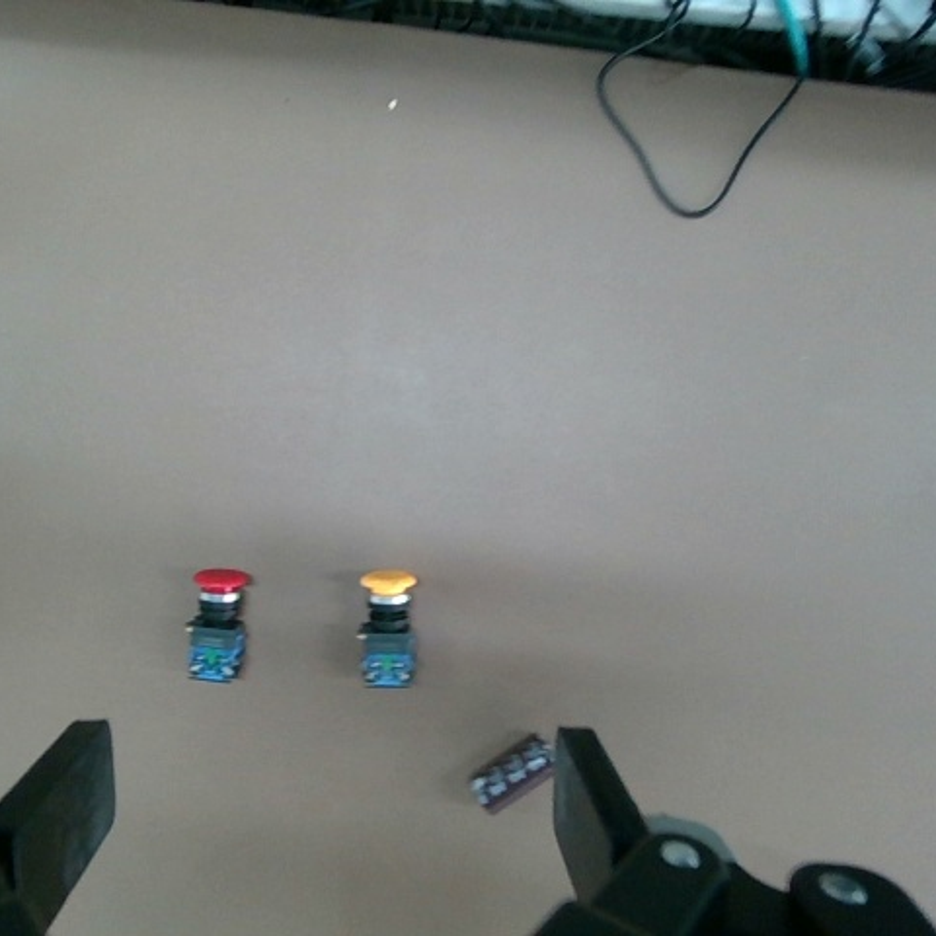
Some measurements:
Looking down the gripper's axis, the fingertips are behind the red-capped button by 385 millimeters.
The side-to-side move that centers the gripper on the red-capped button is 114 millimeters to the left.
